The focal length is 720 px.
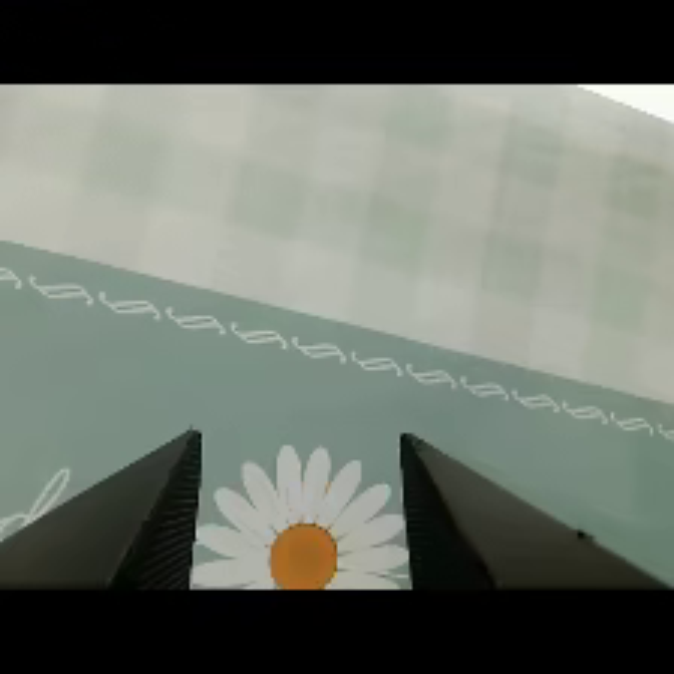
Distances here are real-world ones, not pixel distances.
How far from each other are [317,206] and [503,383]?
152 mm

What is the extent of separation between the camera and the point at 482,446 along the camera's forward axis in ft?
1.38

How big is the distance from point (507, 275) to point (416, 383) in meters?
0.09

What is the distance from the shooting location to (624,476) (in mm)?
446

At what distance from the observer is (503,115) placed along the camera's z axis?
0.45 metres

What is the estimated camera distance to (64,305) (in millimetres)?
367

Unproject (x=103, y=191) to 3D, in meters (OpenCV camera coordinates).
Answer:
(-0.110, -0.083, 0.379)

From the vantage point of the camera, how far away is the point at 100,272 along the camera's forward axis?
374mm

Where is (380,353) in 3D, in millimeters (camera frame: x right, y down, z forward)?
(38, 3, 411)

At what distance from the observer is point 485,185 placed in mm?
443

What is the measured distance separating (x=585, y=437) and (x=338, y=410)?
0.16 meters

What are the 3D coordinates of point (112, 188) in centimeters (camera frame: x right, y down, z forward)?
(-10.6, -8.5, 38.1)

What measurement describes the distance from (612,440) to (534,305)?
0.10m

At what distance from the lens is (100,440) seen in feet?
1.19

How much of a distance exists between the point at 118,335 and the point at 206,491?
0.09 m

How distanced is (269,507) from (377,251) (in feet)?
0.52

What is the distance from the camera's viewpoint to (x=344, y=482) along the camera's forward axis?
39.5 centimetres

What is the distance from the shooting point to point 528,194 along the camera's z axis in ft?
1.48
